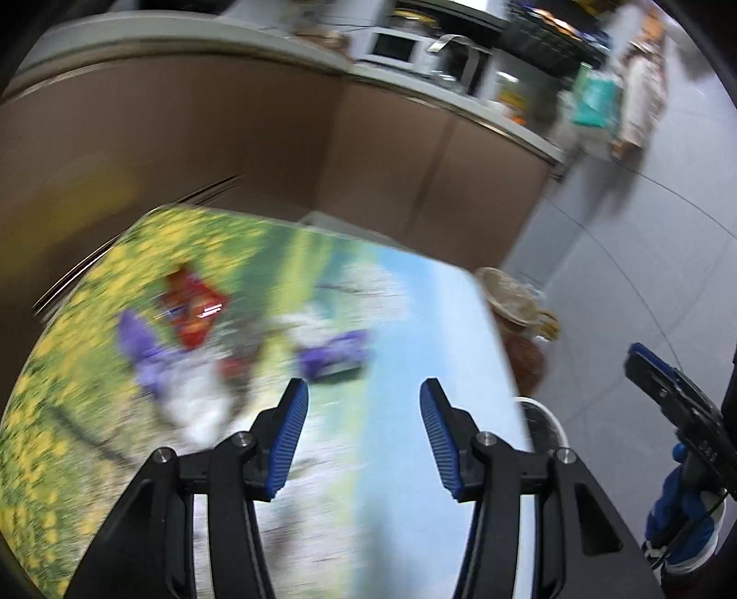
Question: Point to a red wrapper, then give the depth in centimeters. Write 'not visible' for anything that's not in the picture.
Answer: (x=195, y=309), 24.9 centimeters

Question: Where in the image can you see the white trash bin? Write 'not visible' for anything that's not in the picture.
Answer: (x=546, y=424)

Question: At which pixel can you see the landscape-print table, and how far away, in centimeters? Write 'not visible' for anything that's not in the picture.
Answer: (x=414, y=323), 35.4 centimeters

Question: Is a purple wrapper visible? Write 1 for yes and 0 for no.
Answer: 1

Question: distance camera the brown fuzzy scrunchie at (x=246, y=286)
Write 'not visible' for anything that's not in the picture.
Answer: not visible

